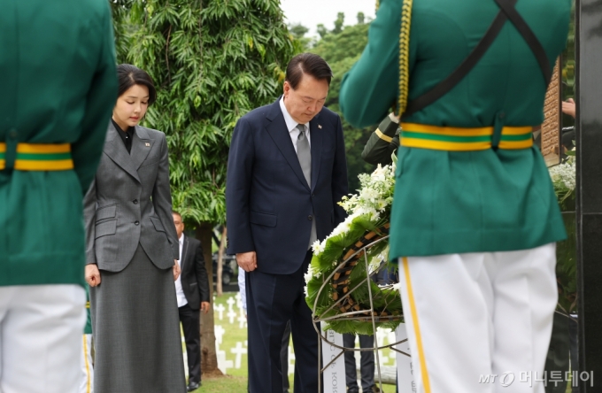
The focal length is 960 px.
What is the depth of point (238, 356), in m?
13.719
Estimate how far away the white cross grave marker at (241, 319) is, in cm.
1834.4
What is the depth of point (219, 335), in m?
16.125
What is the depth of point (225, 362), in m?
12.789
